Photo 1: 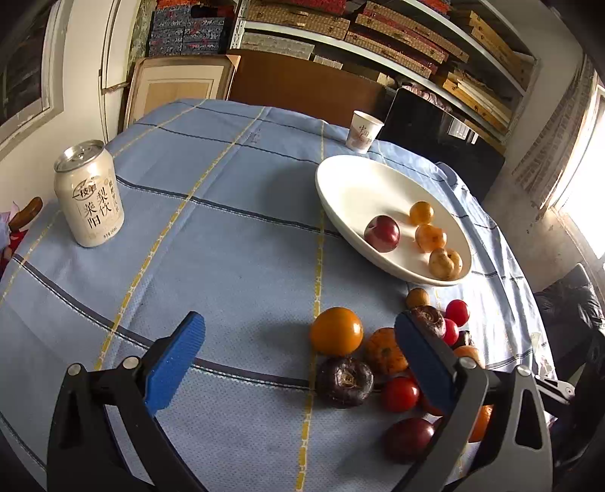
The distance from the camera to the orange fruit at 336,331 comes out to 0.156 meters.
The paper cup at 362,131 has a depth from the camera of 0.445 meters.
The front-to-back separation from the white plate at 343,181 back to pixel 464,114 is 0.730 meters.
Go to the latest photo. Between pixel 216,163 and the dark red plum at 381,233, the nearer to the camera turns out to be the dark red plum at 381,233.
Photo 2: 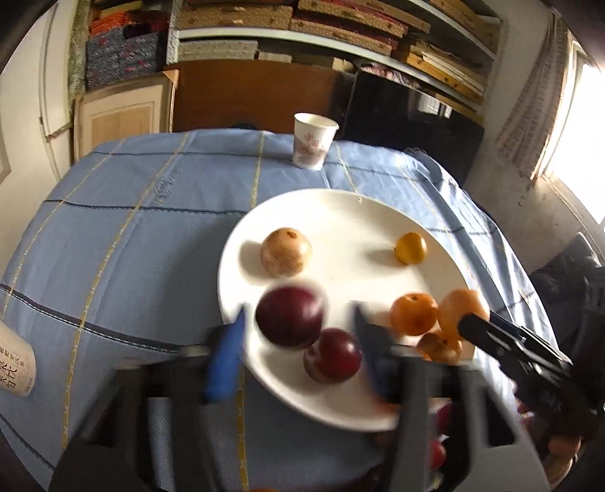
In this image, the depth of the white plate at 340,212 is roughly 0.280 meters.
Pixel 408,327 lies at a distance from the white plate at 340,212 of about 0.161 meters.
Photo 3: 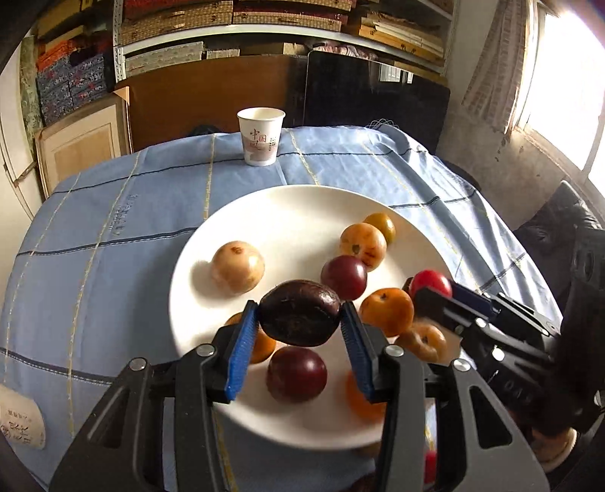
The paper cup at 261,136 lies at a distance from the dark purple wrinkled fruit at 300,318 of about 0.294 meters.
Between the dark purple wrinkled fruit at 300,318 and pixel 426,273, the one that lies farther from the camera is pixel 426,273.
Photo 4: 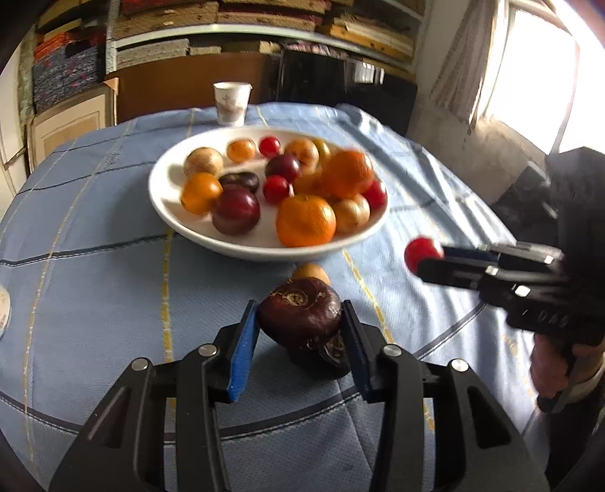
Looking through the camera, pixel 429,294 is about 0.198 meters away.
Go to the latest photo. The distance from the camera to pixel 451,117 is 1.109 meters.
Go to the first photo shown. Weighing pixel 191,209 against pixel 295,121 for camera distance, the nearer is pixel 191,209.
